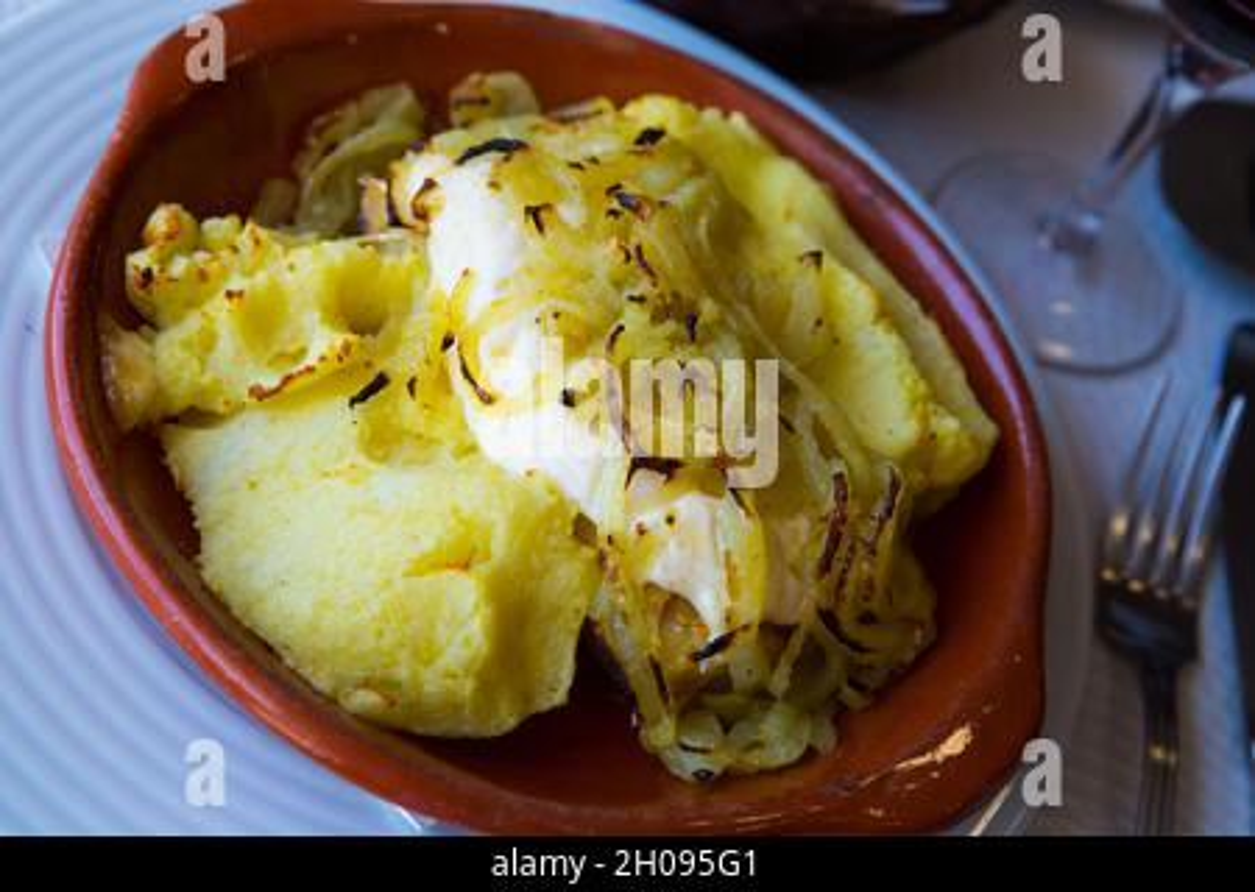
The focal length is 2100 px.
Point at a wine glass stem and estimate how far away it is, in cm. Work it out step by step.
Position in the image: (1119, 163)
Endpoints: (1058, 249), (1186, 48)
Size in the image = sqrt((1186 - 1058)^2 + (249 - 48)^2) = 238 px
Real size ≈ 6.6 cm
Depth = focal length * real size / size in the image = 2100 * 6.6 / 238 = 58.2 cm
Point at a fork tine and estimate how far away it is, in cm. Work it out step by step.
Position in the image: (1208, 500)
Endpoints: (1181, 595), (1236, 397)
Size in the image = sqrt((1236 - 1181)^2 + (595 - 397)^2) = 205 px
Real size ≈ 5.0 cm
Depth = focal length * real size / size in the image = 2100 * 5.0 / 205 = 51.2 cm
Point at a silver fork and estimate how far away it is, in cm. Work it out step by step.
Position in the image: (1161, 572)
Endpoints: (1139, 829), (1167, 383)
Size in the image = sqrt((1167 - 1139)^2 + (829 - 383)^2) = 447 px
Real size ≈ 10.7 cm
Depth = focal length * real size / size in the image = 2100 * 10.7 / 447 = 50.3 cm
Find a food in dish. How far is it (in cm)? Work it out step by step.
Position in the image: (522, 466)
Endpoints: (104, 324), (932, 508)
Size in the image = sqrt((932 - 104)^2 + (508 - 324)^2) = 848 px
Real size ≈ 17.1 cm
Depth = focal length * real size / size in the image = 2100 * 17.1 / 848 = 42.3 cm
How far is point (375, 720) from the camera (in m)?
0.402
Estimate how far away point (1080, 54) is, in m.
0.630
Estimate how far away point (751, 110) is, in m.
0.505
